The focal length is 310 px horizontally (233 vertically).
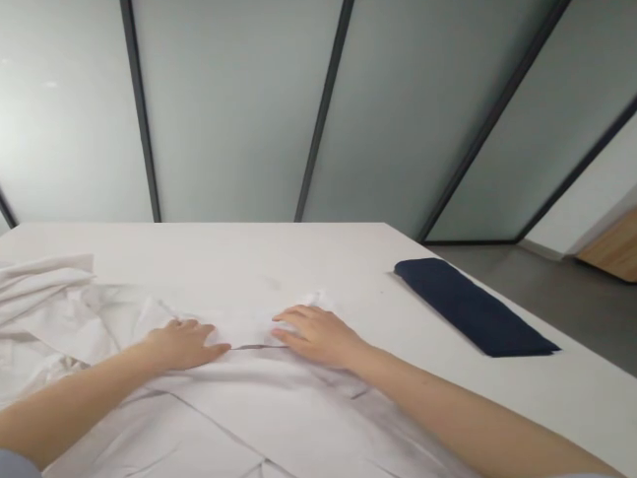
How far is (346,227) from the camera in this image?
111.7 cm

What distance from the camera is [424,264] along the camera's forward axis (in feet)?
2.630

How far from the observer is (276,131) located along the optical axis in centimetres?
195.6

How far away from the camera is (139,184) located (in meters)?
1.829

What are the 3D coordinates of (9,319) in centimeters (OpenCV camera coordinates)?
(-42.5, 13.9, 31.0)

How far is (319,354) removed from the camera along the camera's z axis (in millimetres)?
381

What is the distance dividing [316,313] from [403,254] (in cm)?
53.7

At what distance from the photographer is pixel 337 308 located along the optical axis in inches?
22.76

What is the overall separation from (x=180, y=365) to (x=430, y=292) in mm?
558

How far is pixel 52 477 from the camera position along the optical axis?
0.626 feet

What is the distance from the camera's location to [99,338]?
36.7 centimetres

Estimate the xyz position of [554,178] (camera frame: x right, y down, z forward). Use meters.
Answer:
(1.579, -0.514, 2.950)

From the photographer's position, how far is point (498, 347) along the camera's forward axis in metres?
0.577

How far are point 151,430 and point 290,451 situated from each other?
6.22 inches

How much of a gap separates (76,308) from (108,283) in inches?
6.88

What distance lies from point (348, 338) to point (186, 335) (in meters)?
0.210

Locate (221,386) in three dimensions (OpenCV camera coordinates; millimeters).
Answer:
(-118, 254, 348)

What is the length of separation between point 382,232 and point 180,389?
90.3 centimetres
